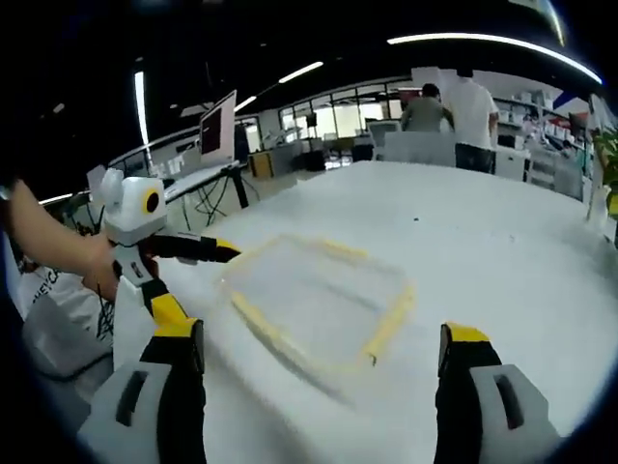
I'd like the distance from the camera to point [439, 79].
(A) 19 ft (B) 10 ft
B
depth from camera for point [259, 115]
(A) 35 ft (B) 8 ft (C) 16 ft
C
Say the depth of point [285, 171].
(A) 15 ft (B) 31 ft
A
